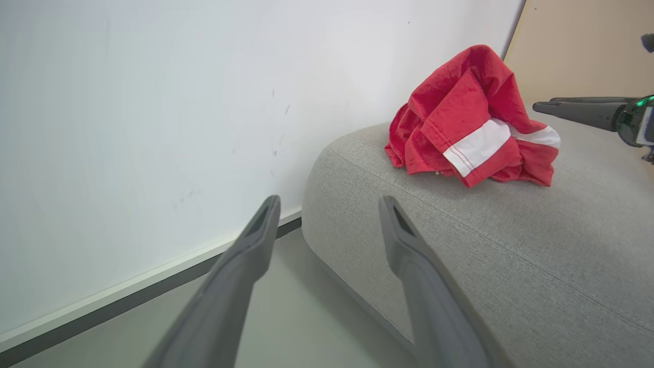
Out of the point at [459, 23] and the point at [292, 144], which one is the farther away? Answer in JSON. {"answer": "point at [459, 23]"}
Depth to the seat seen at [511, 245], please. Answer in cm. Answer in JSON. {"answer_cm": 28.7}
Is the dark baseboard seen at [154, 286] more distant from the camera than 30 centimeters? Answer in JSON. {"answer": true}
